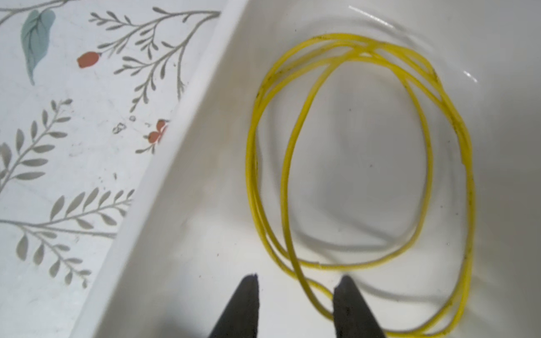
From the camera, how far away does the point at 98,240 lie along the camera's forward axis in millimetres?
144

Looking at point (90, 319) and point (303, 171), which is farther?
point (303, 171)

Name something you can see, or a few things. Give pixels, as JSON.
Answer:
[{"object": "yellow cable", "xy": [252, 157]}]

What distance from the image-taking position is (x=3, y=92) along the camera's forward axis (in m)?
0.137

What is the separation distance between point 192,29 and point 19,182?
102mm

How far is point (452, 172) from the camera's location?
153mm

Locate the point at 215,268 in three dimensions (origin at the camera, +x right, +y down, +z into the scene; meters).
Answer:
(-0.026, 0.043, 0.145)

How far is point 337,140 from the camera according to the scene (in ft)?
0.482

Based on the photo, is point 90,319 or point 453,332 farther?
point 453,332

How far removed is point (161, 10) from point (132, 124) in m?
0.055

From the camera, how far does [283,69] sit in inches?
5.53

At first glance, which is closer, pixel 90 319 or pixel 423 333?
pixel 90 319

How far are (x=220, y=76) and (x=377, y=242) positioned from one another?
11.8 cm

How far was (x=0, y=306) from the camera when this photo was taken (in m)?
0.143

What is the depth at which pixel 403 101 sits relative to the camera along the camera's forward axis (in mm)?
148

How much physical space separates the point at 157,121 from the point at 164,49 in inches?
1.34

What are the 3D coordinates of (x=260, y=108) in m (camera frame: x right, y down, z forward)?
(-0.004, -0.029, 0.141)

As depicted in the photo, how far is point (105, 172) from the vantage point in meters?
0.143
